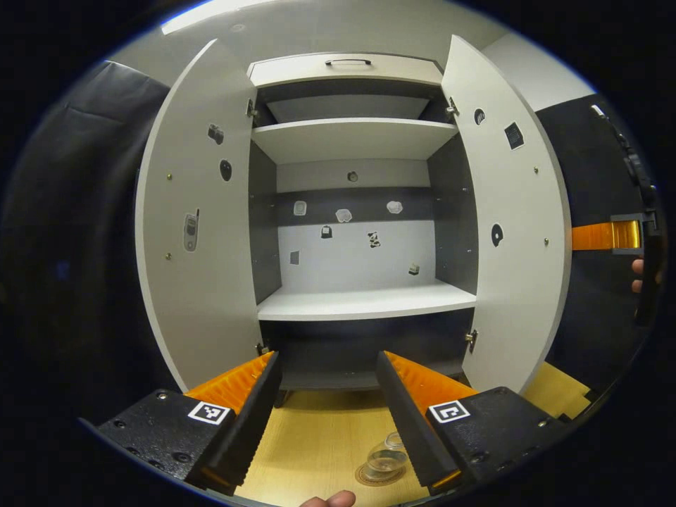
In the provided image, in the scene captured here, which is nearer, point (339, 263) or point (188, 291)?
point (188, 291)

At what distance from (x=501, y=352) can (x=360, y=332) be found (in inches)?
17.39

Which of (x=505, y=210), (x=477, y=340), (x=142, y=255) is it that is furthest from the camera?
(x=477, y=340)

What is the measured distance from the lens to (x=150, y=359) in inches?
20.64

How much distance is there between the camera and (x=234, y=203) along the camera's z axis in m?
0.348

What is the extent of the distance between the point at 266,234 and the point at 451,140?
0.571 metres

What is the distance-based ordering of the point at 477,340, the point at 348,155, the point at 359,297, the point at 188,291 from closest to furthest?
the point at 188,291
the point at 477,340
the point at 359,297
the point at 348,155

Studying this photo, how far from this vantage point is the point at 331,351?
0.572m

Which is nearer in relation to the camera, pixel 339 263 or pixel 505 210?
pixel 505 210

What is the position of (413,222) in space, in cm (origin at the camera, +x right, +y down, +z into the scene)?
(23.9, -11.2, 67.6)

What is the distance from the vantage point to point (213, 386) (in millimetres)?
84

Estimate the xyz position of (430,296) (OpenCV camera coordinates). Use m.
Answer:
(0.211, 0.110, 0.472)

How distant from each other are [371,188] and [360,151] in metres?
0.135

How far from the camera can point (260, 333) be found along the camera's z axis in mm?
419

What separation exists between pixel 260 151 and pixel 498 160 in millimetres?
550

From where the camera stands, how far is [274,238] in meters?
0.640

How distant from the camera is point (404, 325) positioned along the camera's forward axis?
0.657m

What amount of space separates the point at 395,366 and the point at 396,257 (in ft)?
1.928

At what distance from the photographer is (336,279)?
68.9cm

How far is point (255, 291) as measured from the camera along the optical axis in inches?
18.12

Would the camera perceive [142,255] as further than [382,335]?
No

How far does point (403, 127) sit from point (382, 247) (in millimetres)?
399

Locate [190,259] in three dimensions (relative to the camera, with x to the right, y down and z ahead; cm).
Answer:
(-17.3, 0.7, 22.4)
